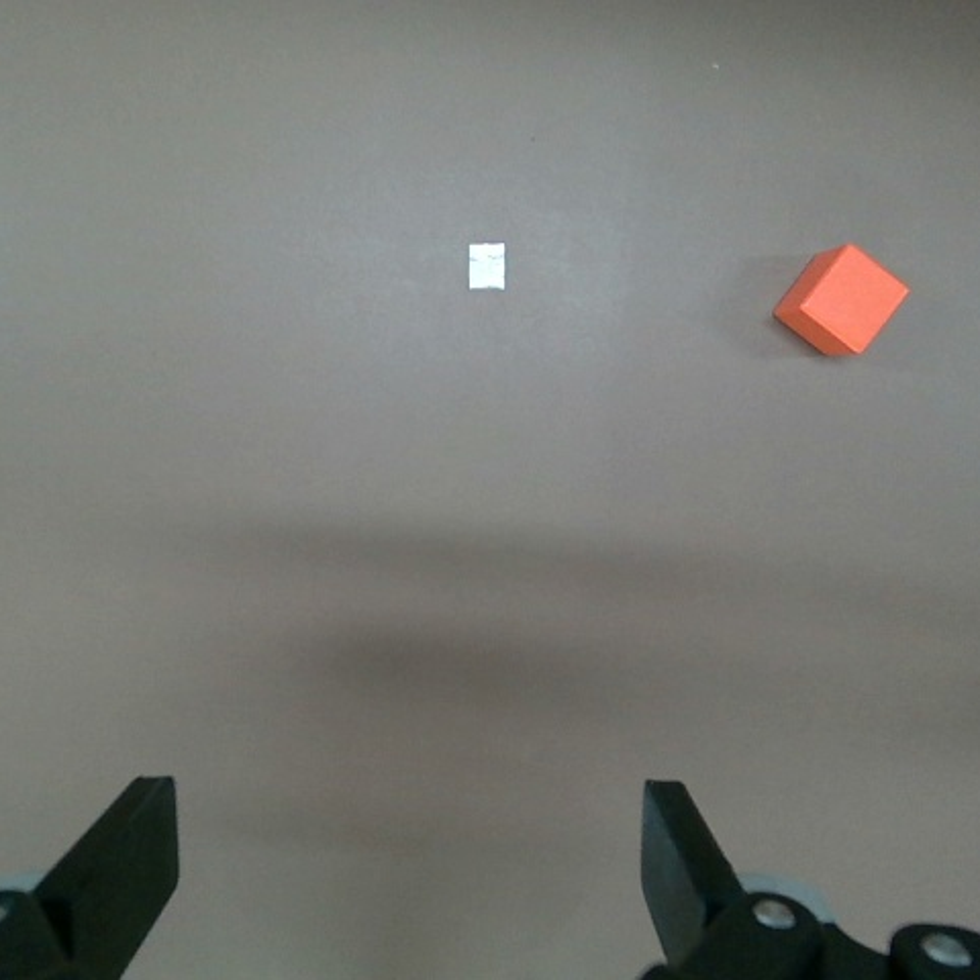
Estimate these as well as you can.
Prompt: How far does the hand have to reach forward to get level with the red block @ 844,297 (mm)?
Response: About 337 mm along the axis.

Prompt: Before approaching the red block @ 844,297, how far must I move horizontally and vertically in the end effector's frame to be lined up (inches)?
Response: Move 9.7 in right and 6.2 in up.

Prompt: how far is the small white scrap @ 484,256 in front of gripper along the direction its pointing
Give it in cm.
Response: 38.5 cm ahead.

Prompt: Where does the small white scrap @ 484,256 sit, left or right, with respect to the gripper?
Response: Should be right.

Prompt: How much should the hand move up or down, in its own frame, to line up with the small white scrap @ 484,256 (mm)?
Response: It's 192 mm up in the gripper's frame.

